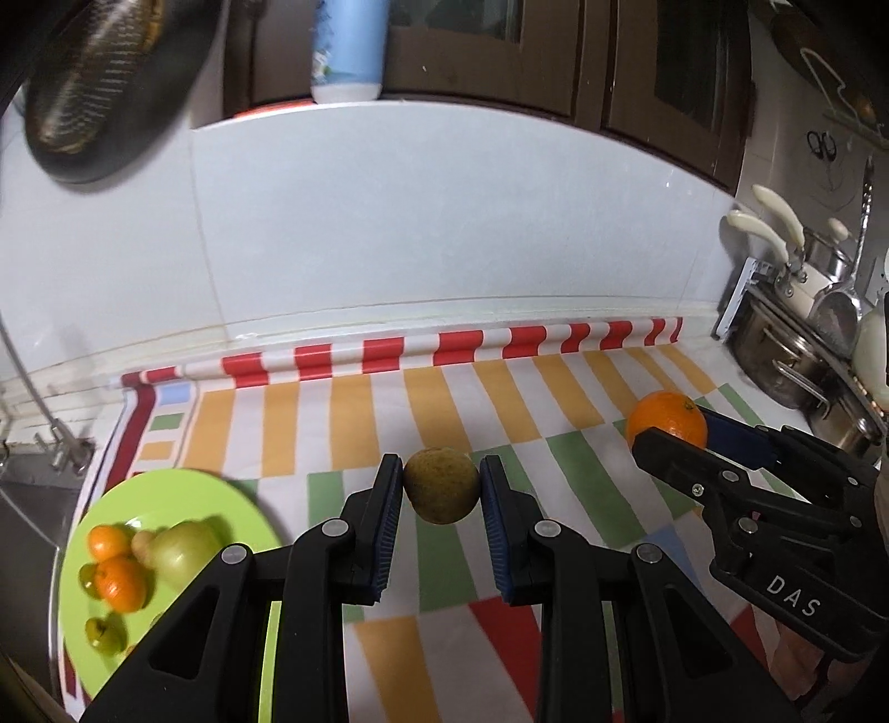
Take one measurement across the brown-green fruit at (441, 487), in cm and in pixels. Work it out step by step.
True size ≈ 2.7 cm
Edge pixels: (441, 447), (441, 524)
Size in the image = 524 − 447 = 77 px
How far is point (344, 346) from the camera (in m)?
0.30
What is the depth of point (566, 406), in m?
0.31
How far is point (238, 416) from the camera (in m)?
0.27
